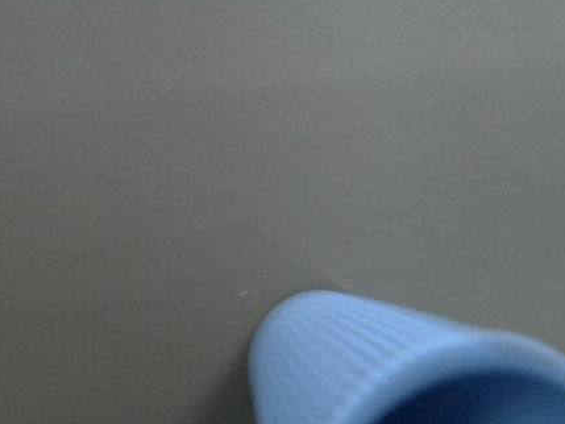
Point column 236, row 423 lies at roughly 0.223 m from the camera.
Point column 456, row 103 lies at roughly 0.233 m from the camera.
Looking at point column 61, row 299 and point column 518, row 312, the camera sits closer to point column 61, row 299.
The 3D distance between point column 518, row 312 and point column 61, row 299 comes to 0.170 m.
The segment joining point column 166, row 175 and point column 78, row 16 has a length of 0.063 m.
